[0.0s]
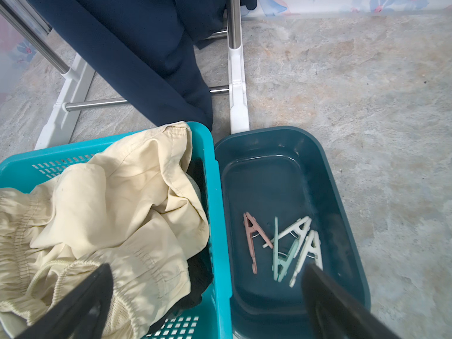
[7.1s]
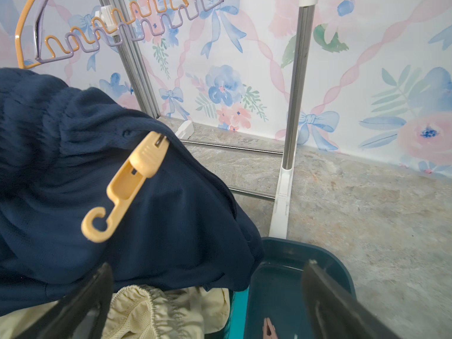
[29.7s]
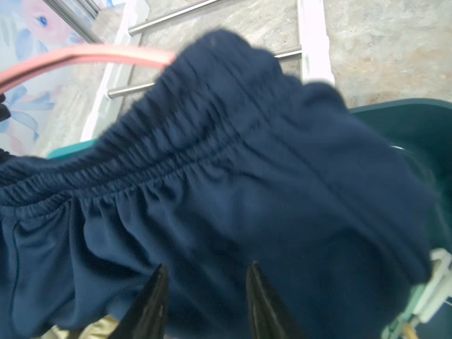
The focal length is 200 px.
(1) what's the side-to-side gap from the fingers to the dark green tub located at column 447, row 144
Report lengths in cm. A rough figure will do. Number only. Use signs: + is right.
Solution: +22
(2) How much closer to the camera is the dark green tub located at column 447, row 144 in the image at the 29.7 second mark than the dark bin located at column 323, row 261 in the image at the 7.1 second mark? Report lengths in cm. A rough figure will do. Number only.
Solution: 16
